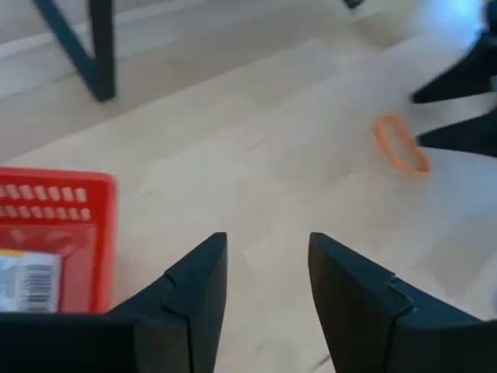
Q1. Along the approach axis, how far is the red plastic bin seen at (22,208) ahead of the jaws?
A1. 0.09 meters

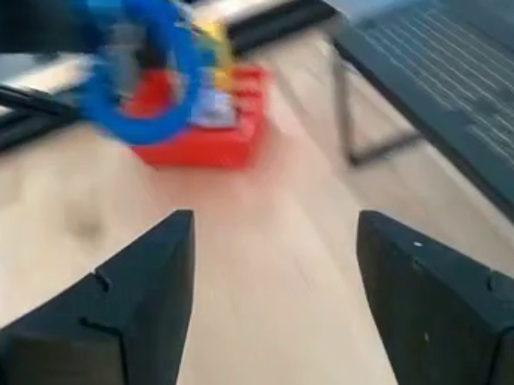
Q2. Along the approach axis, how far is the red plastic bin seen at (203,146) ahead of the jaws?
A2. 0.37 meters

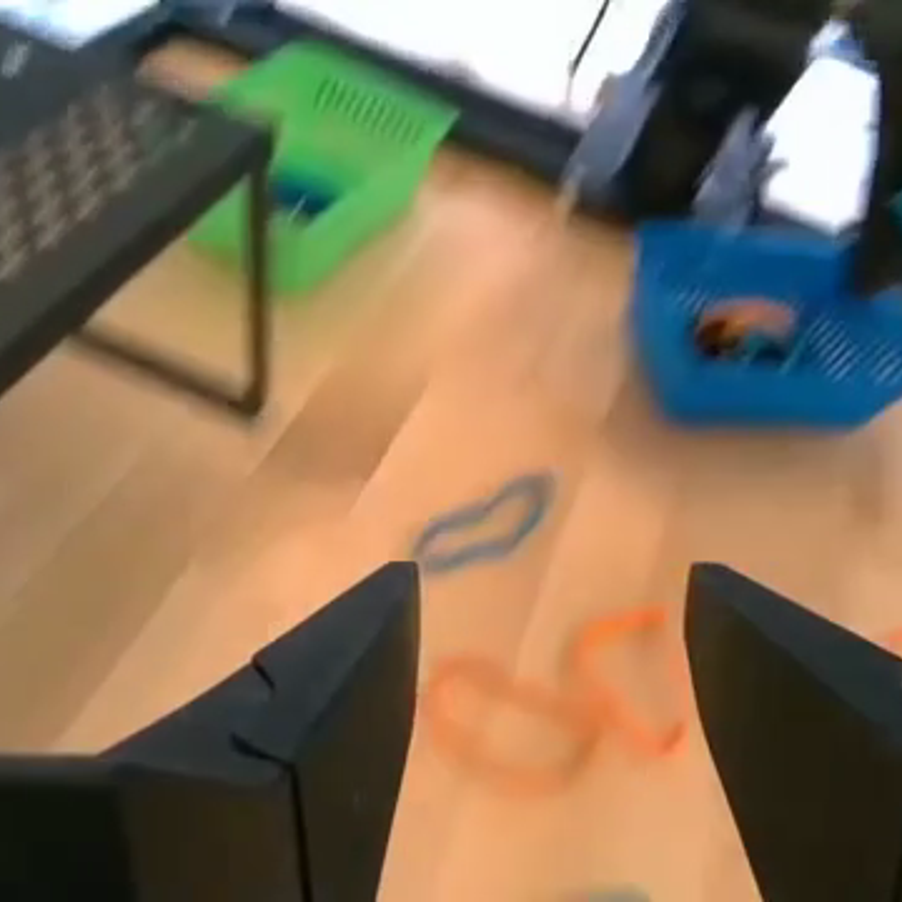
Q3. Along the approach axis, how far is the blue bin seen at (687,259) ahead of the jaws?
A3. 0.39 meters

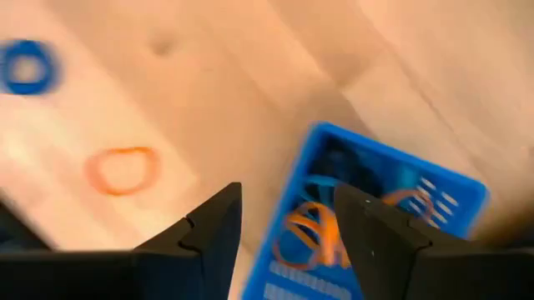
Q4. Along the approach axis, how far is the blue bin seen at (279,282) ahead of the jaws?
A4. 0.08 meters

